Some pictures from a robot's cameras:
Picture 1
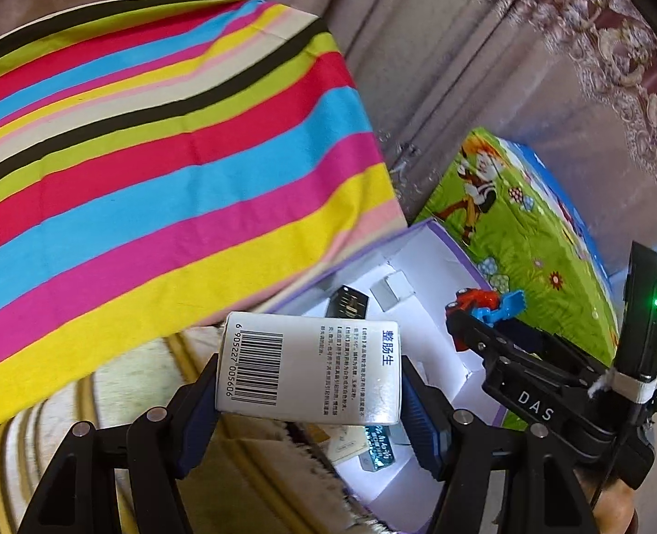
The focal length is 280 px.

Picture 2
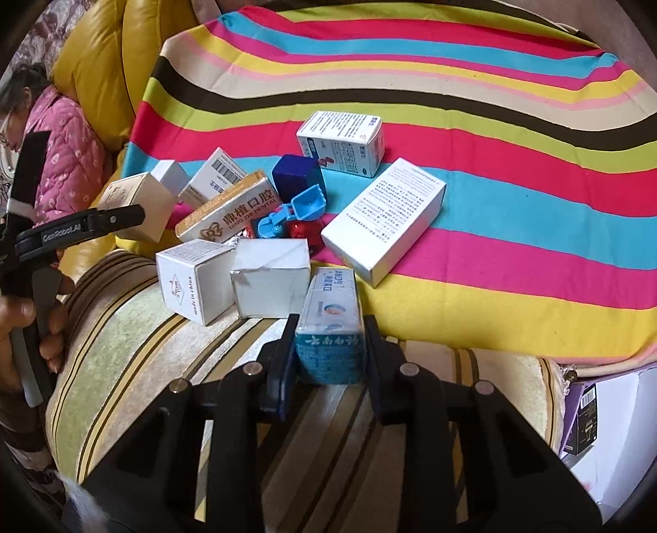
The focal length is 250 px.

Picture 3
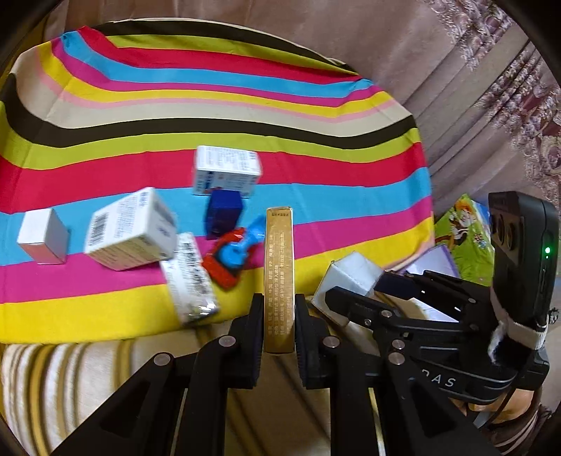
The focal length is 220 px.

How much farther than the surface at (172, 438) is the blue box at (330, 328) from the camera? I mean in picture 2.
Around 4.5 cm deeper.

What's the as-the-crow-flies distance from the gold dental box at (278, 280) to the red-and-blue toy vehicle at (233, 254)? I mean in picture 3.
Roughly 7.2 cm.

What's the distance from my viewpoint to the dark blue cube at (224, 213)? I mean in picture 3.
That's 17.3 cm.

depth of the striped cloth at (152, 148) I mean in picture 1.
The camera is 24.2 cm from the striped cloth at (152, 148).

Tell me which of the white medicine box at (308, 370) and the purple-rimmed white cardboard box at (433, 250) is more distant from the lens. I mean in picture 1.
The purple-rimmed white cardboard box.

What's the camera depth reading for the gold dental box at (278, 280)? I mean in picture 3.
Looks like 10.3 cm.

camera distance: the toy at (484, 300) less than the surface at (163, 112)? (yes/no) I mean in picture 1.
yes

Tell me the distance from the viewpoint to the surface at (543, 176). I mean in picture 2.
Its depth is about 17.6 cm.

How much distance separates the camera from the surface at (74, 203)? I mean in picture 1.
Around 17.4 cm.

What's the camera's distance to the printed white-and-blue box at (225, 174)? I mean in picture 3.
That's 20.2 cm.

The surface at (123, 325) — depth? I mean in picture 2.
Approximately 12.4 cm.

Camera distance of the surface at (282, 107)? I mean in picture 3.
Approximately 41.6 cm.

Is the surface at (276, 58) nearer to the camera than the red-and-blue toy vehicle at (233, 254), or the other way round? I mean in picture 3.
It looks like the red-and-blue toy vehicle at (233, 254) is nearer.

